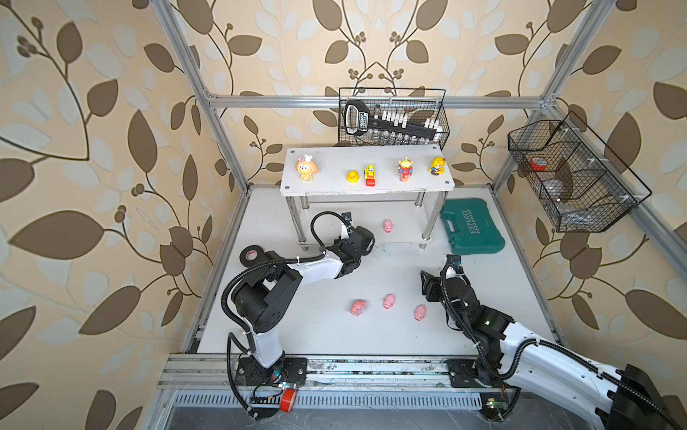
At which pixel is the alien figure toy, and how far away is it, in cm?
(405, 168), 71.9 cm
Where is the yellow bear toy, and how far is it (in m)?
(437, 167), 0.760 m
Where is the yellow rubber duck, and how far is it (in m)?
(352, 176), 0.739 m
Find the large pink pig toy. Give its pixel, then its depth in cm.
(359, 306), 82.8 cm
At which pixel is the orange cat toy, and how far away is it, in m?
(306, 168), 0.725 m
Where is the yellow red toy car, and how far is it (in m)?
(370, 171), 0.750 m
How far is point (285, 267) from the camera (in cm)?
52.4
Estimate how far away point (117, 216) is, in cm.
61.0
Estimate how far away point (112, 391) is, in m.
0.604
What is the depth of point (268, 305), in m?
0.481
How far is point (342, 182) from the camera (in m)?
0.761
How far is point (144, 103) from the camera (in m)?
0.694
